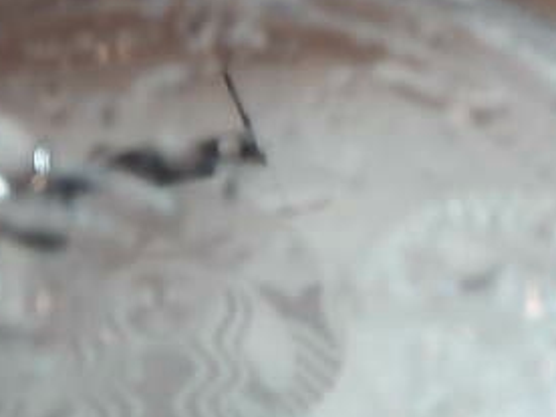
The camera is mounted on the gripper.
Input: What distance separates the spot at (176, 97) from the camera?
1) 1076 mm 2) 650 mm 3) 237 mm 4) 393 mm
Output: 3)
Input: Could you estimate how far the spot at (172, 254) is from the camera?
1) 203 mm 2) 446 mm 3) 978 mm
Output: 1)
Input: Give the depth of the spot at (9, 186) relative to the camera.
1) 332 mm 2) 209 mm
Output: 2)
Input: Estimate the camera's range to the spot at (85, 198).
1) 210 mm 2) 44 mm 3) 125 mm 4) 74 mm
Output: 1)
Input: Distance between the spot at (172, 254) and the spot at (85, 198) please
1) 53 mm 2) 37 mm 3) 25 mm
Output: 3)
